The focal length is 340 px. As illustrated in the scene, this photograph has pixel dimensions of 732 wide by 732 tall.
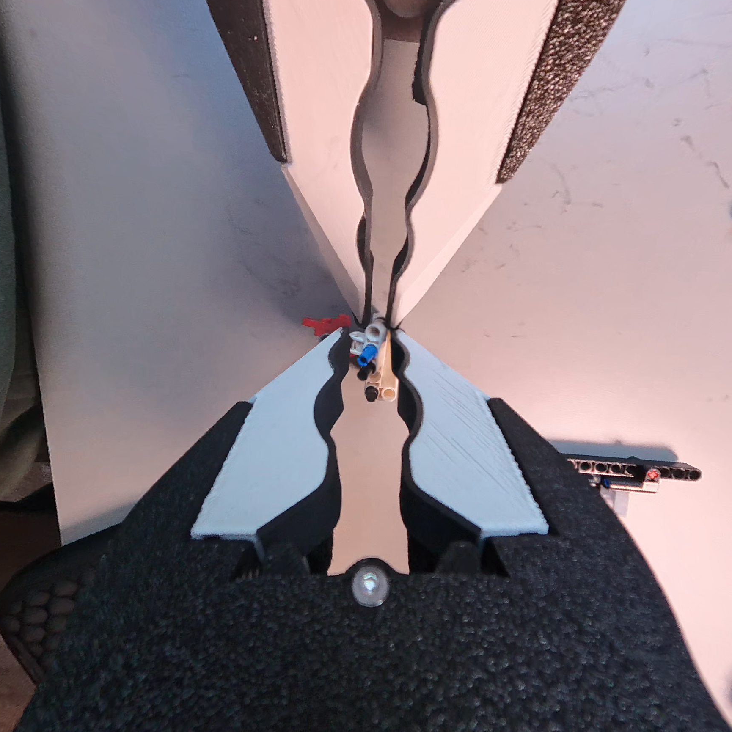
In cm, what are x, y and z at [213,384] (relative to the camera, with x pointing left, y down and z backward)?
(8.9, 1.1, -19.9)

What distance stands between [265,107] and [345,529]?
0.210 meters

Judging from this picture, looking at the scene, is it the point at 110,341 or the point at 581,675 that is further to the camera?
the point at 110,341

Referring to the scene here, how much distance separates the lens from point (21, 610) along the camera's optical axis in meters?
0.219

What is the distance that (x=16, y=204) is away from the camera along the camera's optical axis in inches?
7.30

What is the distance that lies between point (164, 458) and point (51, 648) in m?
0.148

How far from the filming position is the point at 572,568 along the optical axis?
0.057 m

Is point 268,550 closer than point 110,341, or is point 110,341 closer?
point 268,550

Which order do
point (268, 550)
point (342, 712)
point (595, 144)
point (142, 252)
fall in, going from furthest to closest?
1. point (142, 252)
2. point (595, 144)
3. point (268, 550)
4. point (342, 712)

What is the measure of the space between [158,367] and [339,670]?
0.199 m

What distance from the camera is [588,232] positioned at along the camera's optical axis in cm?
16.7

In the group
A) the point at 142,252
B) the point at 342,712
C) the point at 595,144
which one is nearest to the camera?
the point at 342,712

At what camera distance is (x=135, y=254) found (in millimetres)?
187

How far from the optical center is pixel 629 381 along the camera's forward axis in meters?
0.180

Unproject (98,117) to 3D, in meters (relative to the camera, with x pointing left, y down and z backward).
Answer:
(0.134, -0.124, -0.174)

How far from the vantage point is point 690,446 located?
0.185m

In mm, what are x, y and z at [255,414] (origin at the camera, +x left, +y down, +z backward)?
(29, 13, -91)

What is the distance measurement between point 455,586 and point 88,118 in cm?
25.1

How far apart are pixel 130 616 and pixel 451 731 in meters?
0.048

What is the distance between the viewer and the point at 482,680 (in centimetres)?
4.2

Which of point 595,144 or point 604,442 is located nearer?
point 595,144

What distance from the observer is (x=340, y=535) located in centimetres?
21.4

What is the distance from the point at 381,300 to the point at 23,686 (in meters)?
1.973
